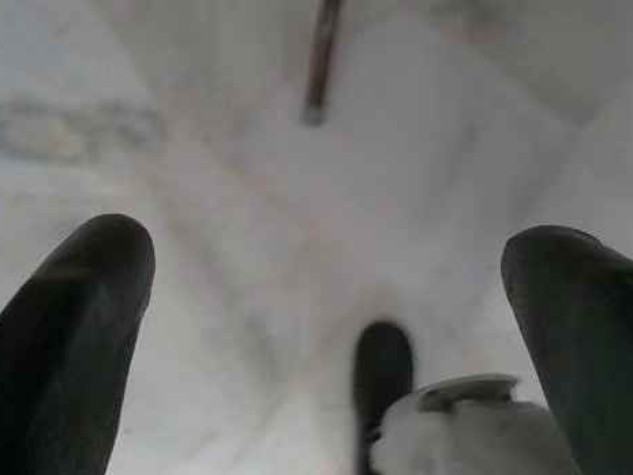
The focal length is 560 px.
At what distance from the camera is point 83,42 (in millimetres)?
666

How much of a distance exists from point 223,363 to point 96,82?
1.220 feet

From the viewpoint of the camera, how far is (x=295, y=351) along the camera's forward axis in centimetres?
64.1

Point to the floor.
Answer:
[57,70]

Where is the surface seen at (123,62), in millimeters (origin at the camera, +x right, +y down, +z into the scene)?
(-236, -214, 663)

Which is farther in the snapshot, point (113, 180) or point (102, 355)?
point (113, 180)

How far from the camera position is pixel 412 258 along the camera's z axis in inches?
25.42

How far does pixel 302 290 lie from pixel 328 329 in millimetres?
54

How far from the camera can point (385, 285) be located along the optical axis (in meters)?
0.64

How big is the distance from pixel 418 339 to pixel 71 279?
59.6 centimetres

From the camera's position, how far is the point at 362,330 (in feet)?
2.10

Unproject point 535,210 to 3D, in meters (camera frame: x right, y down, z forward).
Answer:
(0.251, -0.031, 0.651)

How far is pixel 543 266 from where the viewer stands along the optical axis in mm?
94

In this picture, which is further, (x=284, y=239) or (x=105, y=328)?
(x=284, y=239)

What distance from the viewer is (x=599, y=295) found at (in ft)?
0.26

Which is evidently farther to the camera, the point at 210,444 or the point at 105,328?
the point at 210,444

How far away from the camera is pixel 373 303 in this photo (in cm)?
64.3

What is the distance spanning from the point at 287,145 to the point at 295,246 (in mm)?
119
